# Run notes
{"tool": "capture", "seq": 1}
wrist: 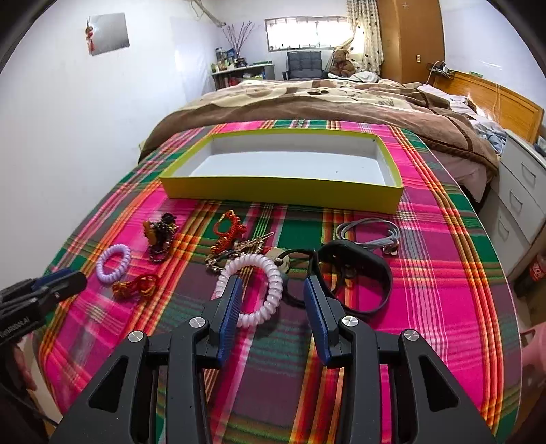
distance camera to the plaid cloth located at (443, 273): 13.3 centimetres.
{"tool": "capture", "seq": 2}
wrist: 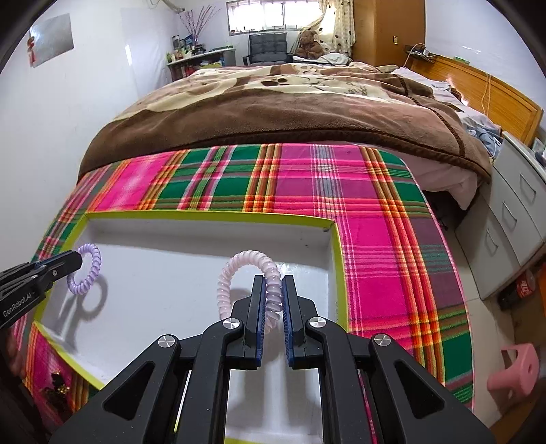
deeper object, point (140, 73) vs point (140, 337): Point (140, 73).
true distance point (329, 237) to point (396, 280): 6.8 centimetres.
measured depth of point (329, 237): 15.3 centimetres.
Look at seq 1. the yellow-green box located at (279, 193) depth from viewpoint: 20.8 centimetres.
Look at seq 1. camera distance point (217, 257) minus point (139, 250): -2.6 centimetres.
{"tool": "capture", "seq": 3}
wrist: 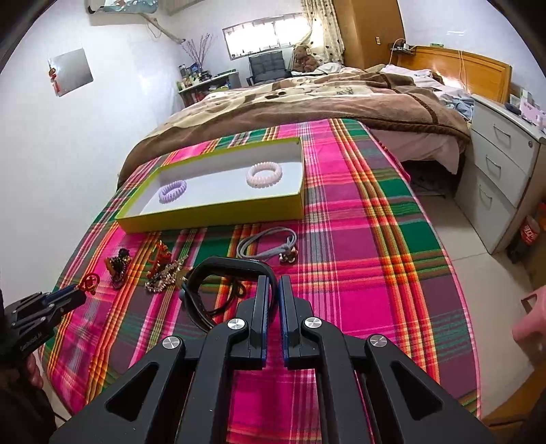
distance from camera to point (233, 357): 6.1 centimetres.
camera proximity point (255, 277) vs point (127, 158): Point (255, 277).
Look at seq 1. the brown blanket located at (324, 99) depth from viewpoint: 80.5 centimetres.
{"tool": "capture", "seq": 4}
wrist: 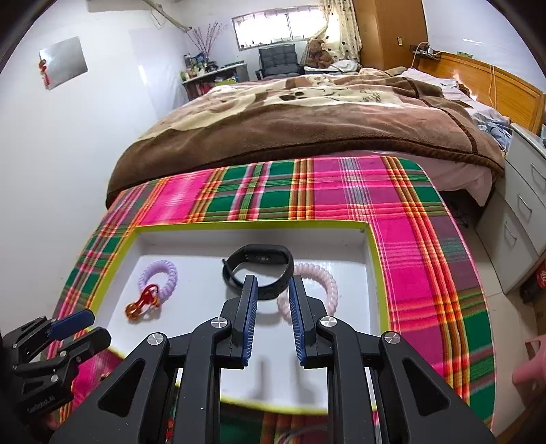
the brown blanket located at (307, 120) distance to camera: 61.3 centimetres.
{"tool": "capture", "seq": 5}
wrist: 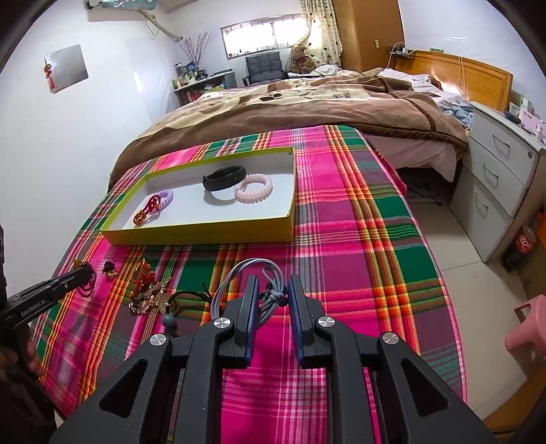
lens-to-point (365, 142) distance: 33.6 centimetres.
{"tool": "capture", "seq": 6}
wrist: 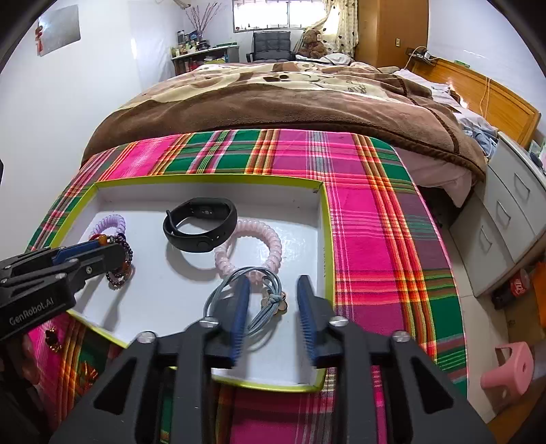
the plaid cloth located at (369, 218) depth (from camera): 18.2 centimetres.
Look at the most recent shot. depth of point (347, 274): 14.9 centimetres.
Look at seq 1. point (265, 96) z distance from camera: 89.9 centimetres.
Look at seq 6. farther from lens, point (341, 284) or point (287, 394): Point (341, 284).
